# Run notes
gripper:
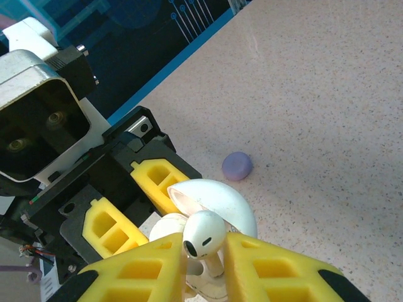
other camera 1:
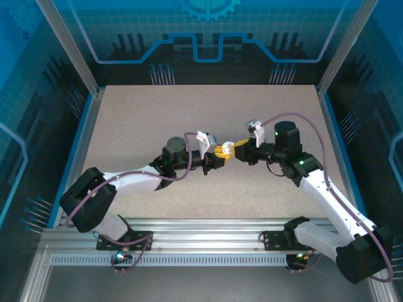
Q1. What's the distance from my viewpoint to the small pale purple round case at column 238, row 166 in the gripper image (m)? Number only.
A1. 0.392

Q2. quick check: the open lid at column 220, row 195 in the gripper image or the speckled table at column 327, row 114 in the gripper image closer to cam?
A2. open lid

